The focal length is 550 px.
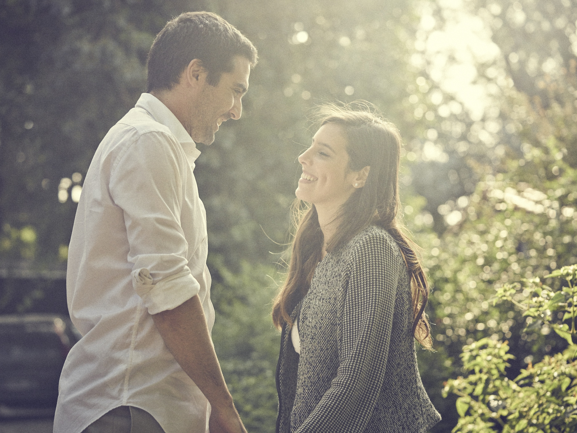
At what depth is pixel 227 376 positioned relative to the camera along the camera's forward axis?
5.40 meters

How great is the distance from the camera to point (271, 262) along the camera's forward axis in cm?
954

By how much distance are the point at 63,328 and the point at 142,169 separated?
11218 mm

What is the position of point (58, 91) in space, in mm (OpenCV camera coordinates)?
(-3645, -1974, 8819)

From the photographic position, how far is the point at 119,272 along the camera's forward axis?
1.75 meters

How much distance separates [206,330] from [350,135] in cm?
107

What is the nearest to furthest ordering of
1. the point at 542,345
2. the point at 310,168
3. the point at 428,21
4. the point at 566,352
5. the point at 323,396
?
1. the point at 323,396
2. the point at 310,168
3. the point at 566,352
4. the point at 542,345
5. the point at 428,21

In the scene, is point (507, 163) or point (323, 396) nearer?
point (323, 396)

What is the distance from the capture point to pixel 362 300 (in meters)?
1.87

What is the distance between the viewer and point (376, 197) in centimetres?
226

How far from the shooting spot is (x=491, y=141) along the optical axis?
1132 inches

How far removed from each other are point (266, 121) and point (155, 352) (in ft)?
28.8

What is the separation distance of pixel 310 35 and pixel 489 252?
23.2 feet

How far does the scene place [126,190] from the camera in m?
1.68

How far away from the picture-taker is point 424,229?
25.3 ft

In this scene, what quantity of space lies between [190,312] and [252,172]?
809 centimetres

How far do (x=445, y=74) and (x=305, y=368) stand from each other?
2506 centimetres

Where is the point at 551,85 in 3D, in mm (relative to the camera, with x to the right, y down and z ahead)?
(3064, -1525, 6341)

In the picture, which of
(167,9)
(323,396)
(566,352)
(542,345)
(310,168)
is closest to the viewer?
(323,396)

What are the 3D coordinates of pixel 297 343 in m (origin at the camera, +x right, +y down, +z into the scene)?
(0.04, 0.53, 2.29)

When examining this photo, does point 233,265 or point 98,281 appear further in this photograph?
point 233,265

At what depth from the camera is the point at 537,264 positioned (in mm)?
4405

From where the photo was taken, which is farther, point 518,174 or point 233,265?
point 233,265
